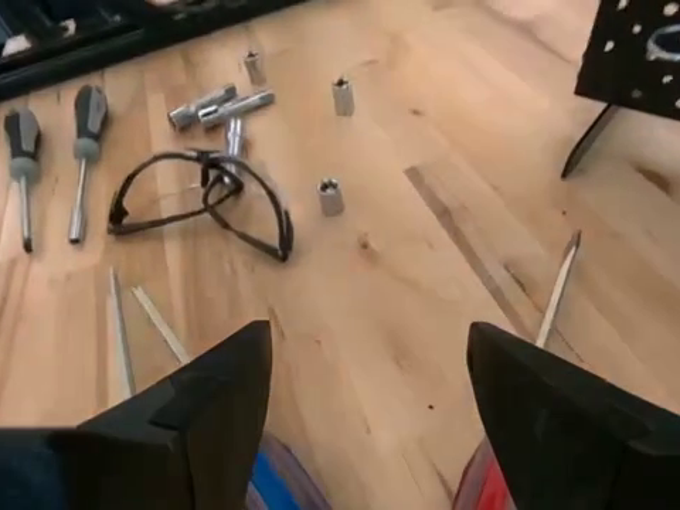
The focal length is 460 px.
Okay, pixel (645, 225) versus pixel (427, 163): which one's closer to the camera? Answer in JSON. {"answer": "pixel (645, 225)"}
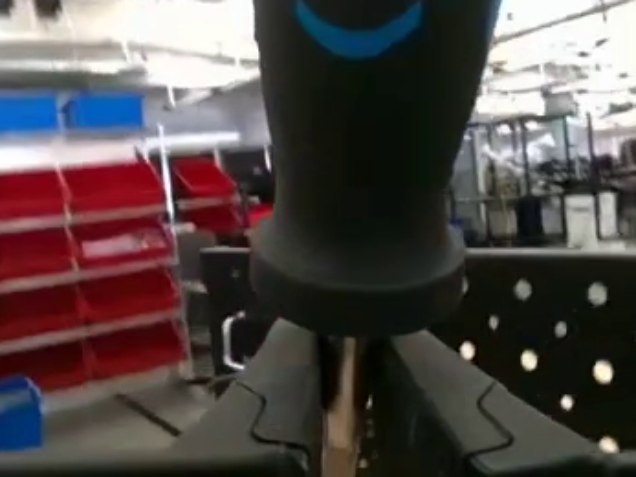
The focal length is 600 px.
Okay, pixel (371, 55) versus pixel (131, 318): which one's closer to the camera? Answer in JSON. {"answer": "pixel (371, 55)"}
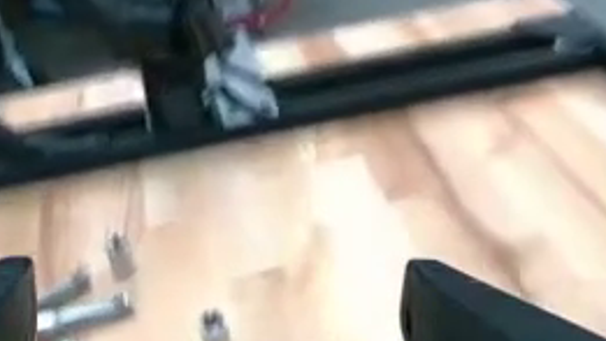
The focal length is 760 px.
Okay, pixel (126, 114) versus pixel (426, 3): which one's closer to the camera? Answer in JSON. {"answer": "pixel (126, 114)"}
